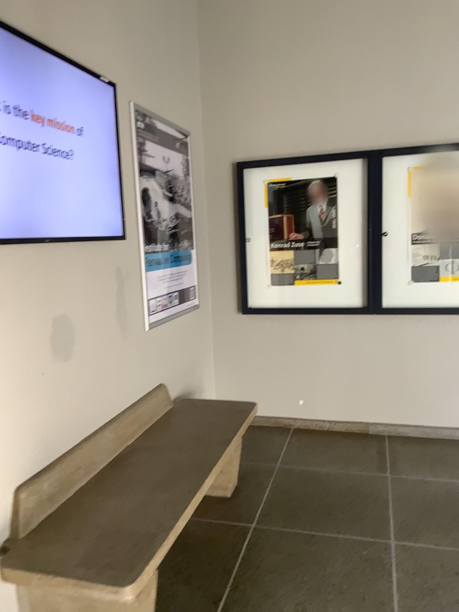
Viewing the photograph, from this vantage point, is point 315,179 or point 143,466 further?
point 315,179

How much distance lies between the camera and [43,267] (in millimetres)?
2006

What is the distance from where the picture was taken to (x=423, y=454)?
3.34 m

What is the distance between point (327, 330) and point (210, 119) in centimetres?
178

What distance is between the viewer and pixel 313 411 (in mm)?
3871

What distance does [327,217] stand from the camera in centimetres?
364

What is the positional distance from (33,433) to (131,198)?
1.32 m

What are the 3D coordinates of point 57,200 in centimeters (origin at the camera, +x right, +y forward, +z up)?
(-67, 199, 40)

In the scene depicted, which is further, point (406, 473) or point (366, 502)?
point (406, 473)

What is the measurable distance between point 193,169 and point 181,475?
2.37 m

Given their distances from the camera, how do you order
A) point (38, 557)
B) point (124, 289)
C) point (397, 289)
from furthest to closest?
1. point (397, 289)
2. point (124, 289)
3. point (38, 557)

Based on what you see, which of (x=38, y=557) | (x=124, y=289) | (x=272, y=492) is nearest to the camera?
(x=38, y=557)

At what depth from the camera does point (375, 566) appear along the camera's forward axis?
225 cm

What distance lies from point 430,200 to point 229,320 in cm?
165

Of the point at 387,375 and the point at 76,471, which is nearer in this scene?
the point at 76,471

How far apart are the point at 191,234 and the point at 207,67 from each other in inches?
49.9

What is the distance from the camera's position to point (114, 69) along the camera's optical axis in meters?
2.55

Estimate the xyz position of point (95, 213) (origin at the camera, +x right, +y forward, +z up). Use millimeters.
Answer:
(-597, 2264, 405)

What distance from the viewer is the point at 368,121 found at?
3471 mm

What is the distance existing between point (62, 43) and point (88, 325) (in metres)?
1.20

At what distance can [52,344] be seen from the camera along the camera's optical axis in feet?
6.77

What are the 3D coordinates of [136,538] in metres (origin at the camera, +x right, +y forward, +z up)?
(-0.32, 1.75, -0.80)

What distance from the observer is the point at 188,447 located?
249 centimetres
